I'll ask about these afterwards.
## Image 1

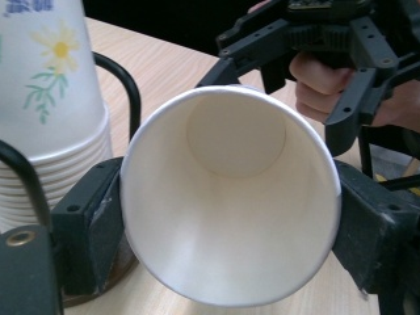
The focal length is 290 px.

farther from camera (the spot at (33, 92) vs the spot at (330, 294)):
spot at (330, 294)
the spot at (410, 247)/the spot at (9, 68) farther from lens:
spot at (9, 68)
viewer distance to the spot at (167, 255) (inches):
4
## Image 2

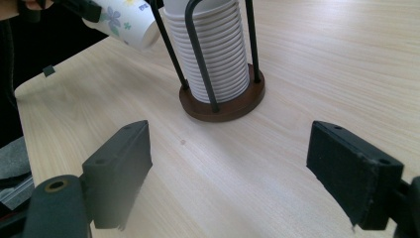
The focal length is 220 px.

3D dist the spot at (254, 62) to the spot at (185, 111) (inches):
4
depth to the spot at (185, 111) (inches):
10
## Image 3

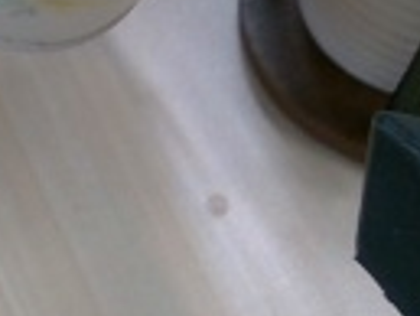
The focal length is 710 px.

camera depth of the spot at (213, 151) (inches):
8
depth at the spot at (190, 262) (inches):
8
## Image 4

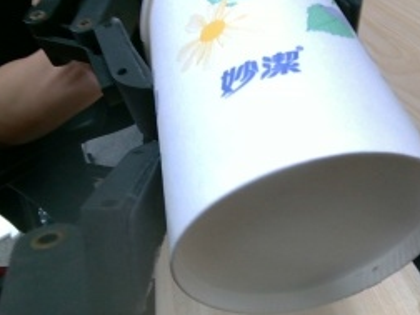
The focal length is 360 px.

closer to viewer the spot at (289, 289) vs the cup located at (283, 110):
cup located at (283, 110)
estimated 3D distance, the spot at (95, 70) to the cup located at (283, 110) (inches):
3
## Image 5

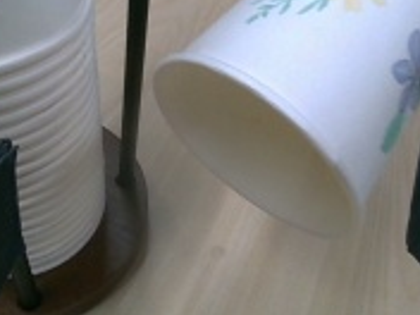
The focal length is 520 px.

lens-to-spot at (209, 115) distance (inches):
6
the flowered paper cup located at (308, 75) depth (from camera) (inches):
5
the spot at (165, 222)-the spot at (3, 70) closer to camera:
spot at (3, 70)
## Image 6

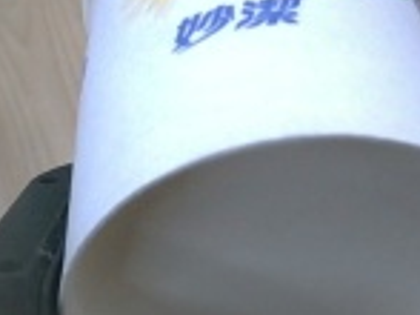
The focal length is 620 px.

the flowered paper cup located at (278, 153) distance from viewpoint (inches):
2
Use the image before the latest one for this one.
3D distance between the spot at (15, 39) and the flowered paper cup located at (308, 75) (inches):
3
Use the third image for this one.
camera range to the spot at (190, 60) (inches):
9
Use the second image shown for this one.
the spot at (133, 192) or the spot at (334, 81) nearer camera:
spot at (133, 192)
